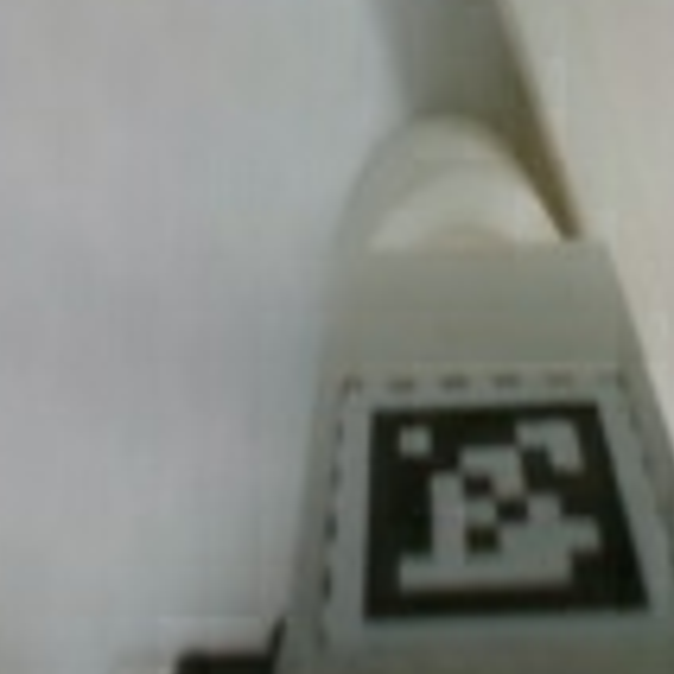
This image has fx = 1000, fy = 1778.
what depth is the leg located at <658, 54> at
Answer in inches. 4.5 inches, roughly.
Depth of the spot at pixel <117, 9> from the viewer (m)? 0.142 metres, roughly.
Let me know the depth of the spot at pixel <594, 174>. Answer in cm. About 11.8 centimetres.
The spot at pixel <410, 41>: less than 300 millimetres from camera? Yes
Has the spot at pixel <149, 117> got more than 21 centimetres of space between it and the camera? No
